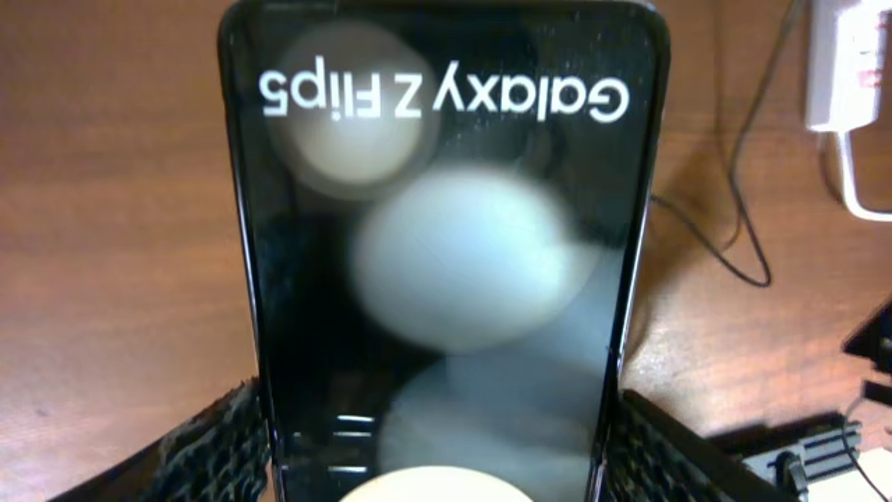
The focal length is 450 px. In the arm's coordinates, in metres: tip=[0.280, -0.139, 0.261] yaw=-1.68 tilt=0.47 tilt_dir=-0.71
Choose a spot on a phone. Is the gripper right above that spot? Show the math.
Phone: pixel (443, 124)
Going straight down, the gripper lands at: (442, 412)
Gap right in the image ≈ -0.005 m
Gap up in the image ≈ 0.056 m
Image right, in the arm's axes = (cos(yaw), sin(yaw)) = (cos(-1.68), sin(-1.68)) = (-0.109, -0.994)
Image up, in the arm's axes = (-sin(yaw), cos(yaw)) = (0.994, -0.109)
Move = gap right × image right + gap up × image up = -0.005 × (-0.109, -0.994) + 0.056 × (0.994, -0.109) = (0.056, -0.001) m
New position = tip + move = (0.280, -0.139) + (0.056, -0.001) = (0.336, -0.140) m
Length of the move = √(0.056² + (-0.001)²) = 0.056 m
Lined up (within 0.02 m)? 0.056 ≥ 0.02, so no
